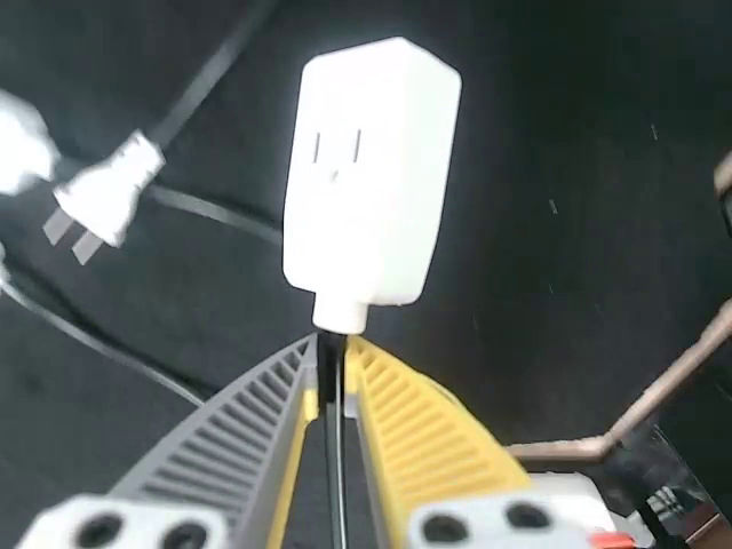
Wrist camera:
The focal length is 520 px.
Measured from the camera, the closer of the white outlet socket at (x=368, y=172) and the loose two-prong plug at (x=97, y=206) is the white outlet socket.
